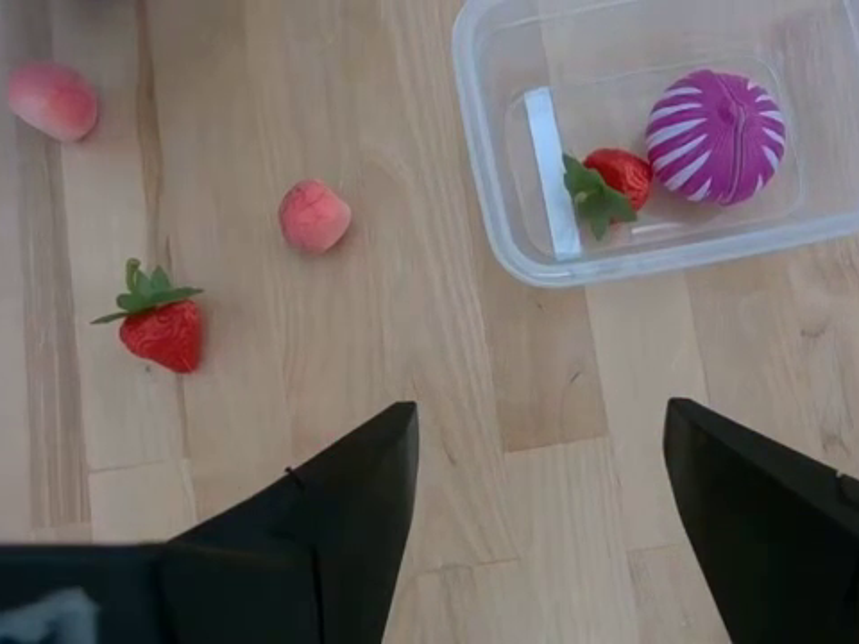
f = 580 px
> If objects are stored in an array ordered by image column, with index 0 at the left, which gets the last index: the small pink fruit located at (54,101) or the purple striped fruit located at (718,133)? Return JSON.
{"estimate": "the purple striped fruit"}
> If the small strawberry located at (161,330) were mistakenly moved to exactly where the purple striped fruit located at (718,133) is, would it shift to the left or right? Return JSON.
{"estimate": "right"}
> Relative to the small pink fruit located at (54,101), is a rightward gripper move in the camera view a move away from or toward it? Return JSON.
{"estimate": "away from"}
